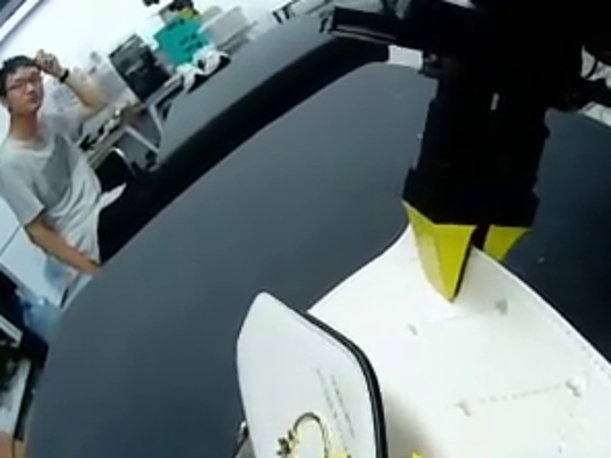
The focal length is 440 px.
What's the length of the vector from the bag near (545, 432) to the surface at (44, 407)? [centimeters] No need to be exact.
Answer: 60 cm.
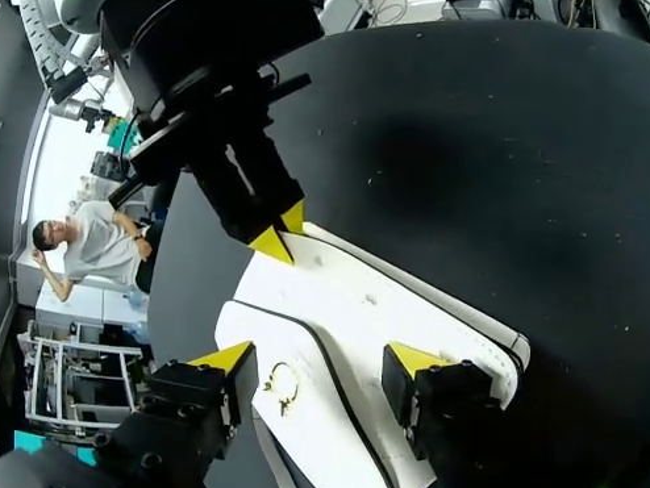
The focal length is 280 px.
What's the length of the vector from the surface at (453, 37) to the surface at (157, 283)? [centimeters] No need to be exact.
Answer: 73 cm.
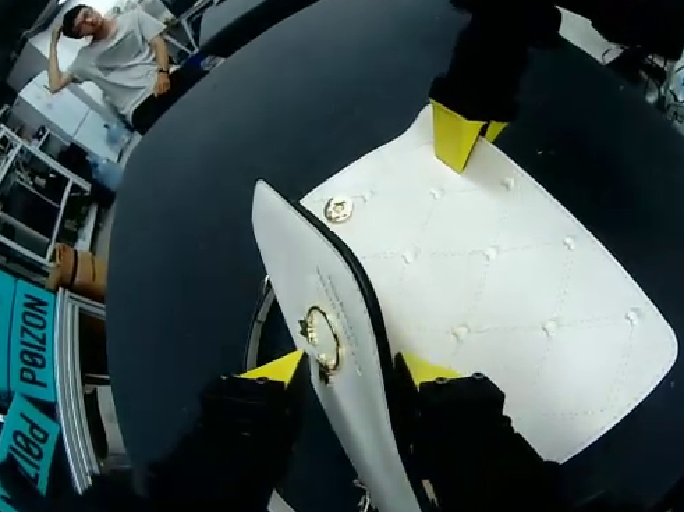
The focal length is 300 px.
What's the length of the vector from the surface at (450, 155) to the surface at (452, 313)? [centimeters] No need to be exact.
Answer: 9 cm.
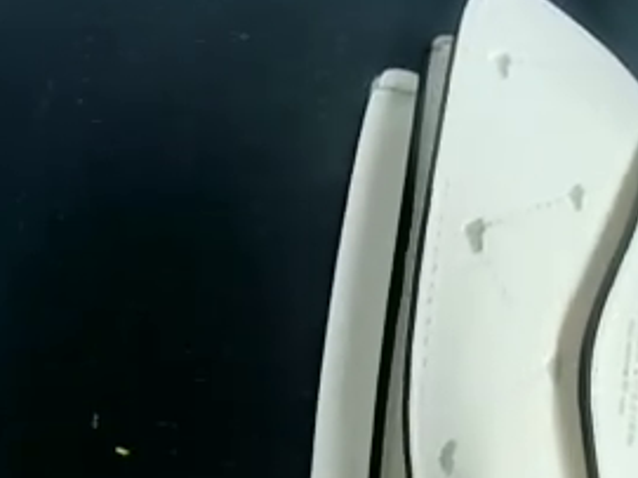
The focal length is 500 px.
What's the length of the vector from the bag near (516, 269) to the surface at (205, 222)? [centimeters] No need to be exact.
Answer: 8 cm.
